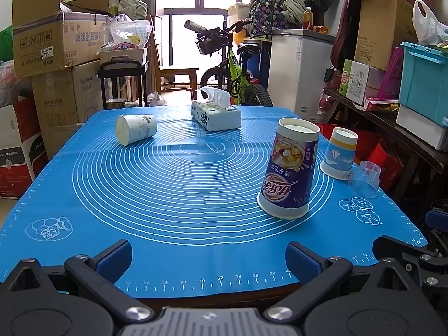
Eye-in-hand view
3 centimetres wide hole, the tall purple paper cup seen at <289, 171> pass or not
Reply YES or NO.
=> NO
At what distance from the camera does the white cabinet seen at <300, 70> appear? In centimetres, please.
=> Approximately 137.7 centimetres
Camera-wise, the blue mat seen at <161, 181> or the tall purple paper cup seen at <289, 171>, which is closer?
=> The tall purple paper cup
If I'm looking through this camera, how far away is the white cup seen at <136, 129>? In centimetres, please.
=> Approximately 48.7 centimetres
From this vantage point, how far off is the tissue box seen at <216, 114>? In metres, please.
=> Approximately 0.561 metres
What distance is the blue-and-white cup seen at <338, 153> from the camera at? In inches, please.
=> Approximately 15.7 inches
